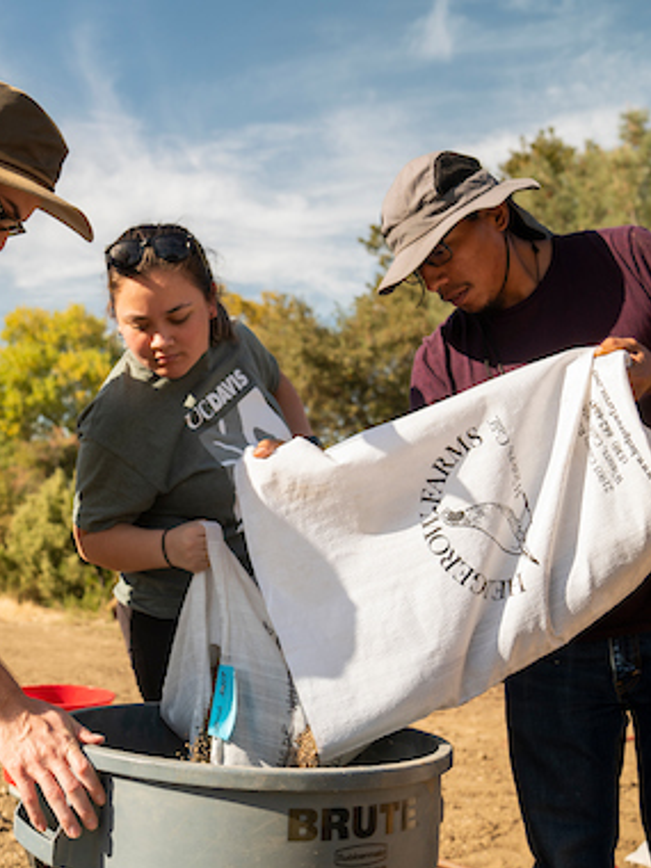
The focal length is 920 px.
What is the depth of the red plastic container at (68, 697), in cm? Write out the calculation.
Edge pixels: (22, 690), (115, 696)
True span ~ 25.5 cm
Span in pixels = sqrt((115 - 22)**2 + (696 - 690)**2) = 93 px
Distance from the camera = focal length * true span / span in pixels = 920 * 25.5 / 93 = 252.3 cm
